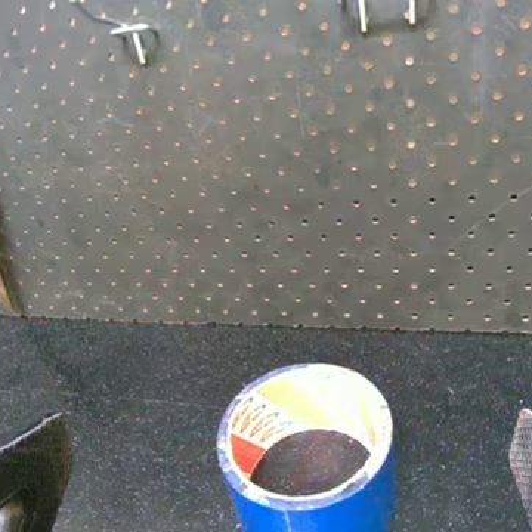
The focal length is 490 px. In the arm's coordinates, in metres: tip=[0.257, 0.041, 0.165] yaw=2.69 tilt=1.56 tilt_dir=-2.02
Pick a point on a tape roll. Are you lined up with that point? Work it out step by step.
Tape roll: at (305, 429)
Where the gripper would land if lowered vertically: below the picture
Gap right in the picture ~ -0.015 m
Gap up in the picture ~ 0.138 m
Picture right, in the arm's axes = (cos(yaw), sin(yaw)) = (cos(2.69), sin(2.69)) = (-0.900, 0.436)
Picture up, in the arm's axes = (-sin(yaw), cos(yaw)) = (-0.436, -0.900)
Move = gap right * picture right + gap up * picture up = -0.015 * (-0.900, 0.436) + 0.138 * (-0.436, -0.900) = (-0.047, -0.131) m
New position = tip + move = (0.257, 0.041) + (-0.047, -0.131) = (0.210, -0.090) m
Distance to move = sqrt((-0.047)**2 + (-0.131)**2) = 0.139 m
Lined up (within 0.02 m)? 0.139 >= 0.02, so no
